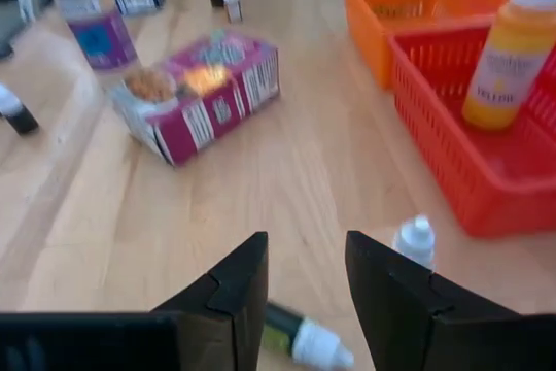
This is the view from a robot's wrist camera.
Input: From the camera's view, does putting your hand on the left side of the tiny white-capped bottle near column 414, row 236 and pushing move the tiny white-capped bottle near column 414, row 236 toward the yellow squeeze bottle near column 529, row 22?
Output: yes
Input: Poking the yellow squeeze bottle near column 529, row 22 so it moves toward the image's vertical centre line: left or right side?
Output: right
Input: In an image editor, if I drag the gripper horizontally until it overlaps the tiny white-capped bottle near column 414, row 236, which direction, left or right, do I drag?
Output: right
